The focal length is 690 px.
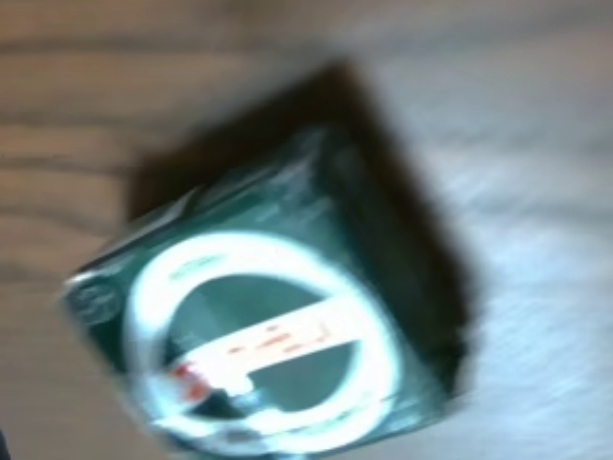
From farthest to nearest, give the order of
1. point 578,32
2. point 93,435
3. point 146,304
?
point 93,435 → point 146,304 → point 578,32

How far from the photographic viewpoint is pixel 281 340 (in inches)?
5.24

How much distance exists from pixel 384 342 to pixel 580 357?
0.165ft

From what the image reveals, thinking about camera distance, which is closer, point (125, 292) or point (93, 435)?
point (125, 292)

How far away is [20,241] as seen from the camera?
181 millimetres

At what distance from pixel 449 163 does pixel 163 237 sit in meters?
0.058

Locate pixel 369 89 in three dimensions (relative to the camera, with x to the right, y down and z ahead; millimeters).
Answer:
(12, -27, 131)

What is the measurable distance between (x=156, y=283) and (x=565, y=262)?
8.2 centimetres

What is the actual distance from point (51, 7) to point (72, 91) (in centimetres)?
1.8

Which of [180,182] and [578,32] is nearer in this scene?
[578,32]

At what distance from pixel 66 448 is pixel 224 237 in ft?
0.438

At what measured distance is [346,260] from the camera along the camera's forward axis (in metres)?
0.125

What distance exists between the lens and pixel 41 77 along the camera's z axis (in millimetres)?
152

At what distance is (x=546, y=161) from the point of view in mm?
128

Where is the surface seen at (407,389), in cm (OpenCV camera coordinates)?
(2.0, 3.1, 13.2)

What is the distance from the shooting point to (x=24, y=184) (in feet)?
0.558

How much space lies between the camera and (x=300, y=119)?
0.139m

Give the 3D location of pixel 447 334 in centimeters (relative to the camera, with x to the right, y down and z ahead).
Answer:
(3.1, 2.3, 14.9)

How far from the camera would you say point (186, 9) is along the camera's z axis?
0.438 feet

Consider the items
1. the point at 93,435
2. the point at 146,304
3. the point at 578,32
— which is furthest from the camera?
the point at 93,435

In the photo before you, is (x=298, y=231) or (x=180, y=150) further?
(x=180, y=150)

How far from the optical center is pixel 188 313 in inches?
5.36
